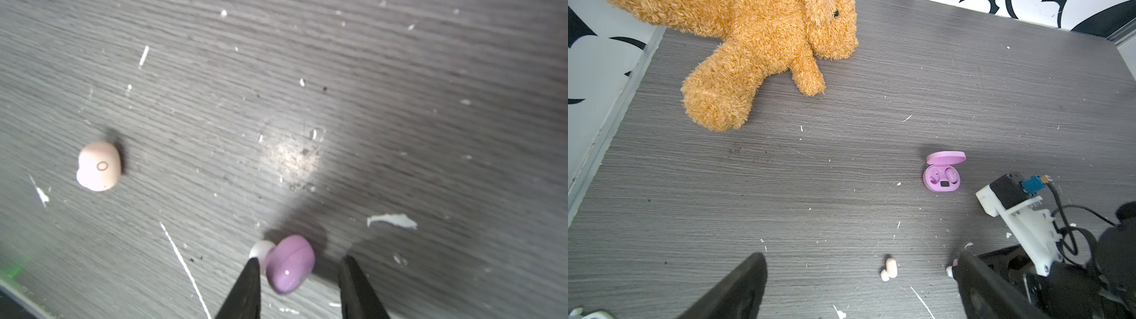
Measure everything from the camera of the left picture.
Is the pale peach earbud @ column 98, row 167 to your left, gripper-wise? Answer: Yes
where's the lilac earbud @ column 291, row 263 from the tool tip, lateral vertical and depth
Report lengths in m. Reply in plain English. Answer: 0.003 m to the left, 0.005 m up and 0.001 m back.
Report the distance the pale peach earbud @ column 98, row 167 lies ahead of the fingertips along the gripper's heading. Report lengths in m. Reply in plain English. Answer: 0.033 m ahead.
